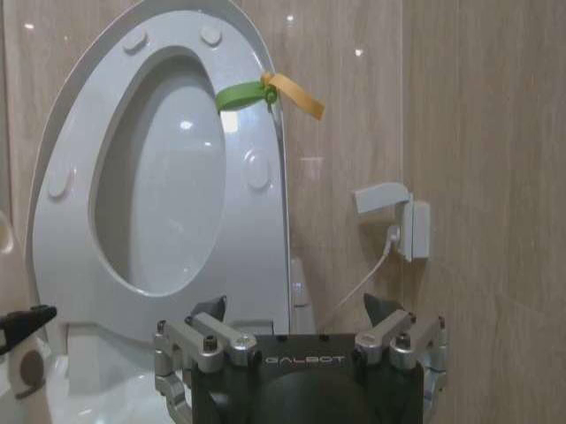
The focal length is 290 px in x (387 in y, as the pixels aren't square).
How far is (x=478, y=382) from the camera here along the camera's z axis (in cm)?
46.4

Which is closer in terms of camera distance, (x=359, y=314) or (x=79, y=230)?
(x=79, y=230)

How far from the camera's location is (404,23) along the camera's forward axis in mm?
751

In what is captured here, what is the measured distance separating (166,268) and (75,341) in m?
0.159

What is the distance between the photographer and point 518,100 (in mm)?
382

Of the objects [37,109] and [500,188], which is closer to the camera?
[500,188]

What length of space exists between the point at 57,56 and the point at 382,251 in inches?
38.04

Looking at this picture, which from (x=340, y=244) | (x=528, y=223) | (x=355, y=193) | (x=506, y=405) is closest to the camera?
(x=528, y=223)

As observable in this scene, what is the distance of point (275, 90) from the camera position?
42.4 centimetres

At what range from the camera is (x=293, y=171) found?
75.7cm

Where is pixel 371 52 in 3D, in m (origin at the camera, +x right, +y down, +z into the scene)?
(0.232, -0.328, 0.763)

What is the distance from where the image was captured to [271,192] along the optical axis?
39.6cm

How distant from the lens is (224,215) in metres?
0.397

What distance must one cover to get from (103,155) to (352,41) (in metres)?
0.629

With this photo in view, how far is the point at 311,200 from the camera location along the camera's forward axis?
75.8cm

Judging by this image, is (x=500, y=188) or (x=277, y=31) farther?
(x=277, y=31)

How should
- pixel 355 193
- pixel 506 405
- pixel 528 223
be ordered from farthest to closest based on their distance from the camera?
1. pixel 355 193
2. pixel 506 405
3. pixel 528 223

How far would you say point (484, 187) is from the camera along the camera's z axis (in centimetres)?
44.3

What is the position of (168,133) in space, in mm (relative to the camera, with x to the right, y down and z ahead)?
(-204, -107, 498)

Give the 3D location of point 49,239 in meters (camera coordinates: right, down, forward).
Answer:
(-0.347, 0.027, 0.417)

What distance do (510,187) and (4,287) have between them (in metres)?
0.565

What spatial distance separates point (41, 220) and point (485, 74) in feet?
2.284

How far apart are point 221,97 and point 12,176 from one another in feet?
2.418
